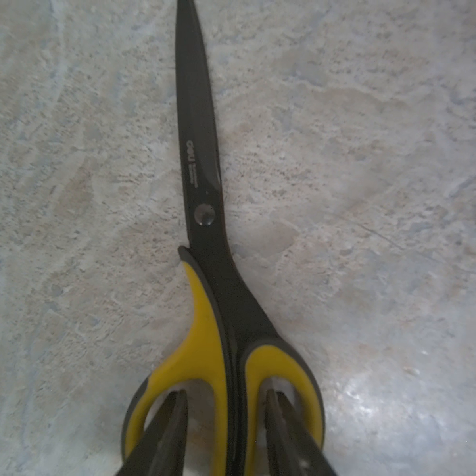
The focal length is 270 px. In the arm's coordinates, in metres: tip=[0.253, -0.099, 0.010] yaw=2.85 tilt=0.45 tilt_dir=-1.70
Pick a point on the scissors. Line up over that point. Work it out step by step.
Scissors: at (234, 351)
Where the gripper would land: (231, 394)
Error right in the image ≈ 0.002 m
Error up in the image ≈ 0.018 m
Image right, in the arm's axes = (cos(yaw), sin(yaw)) = (cos(2.85), sin(2.85)) = (-0.958, 0.287)
Image up, in the arm's axes = (-sin(yaw), cos(yaw)) = (-0.287, -0.958)
Move = error right × image right + error up × image up = 0.002 × (-0.958, 0.287) + 0.018 × (-0.287, -0.958) = (-0.007, -0.017) m
Target = tip + move = (0.253, -0.099) + (-0.007, -0.017) = (0.246, -0.116) m
Distance to move = √((-0.007)² + (-0.017)²) = 0.018 m
Lined up before moving (within 0.02 m)? 0.018 < 0.02, so yes
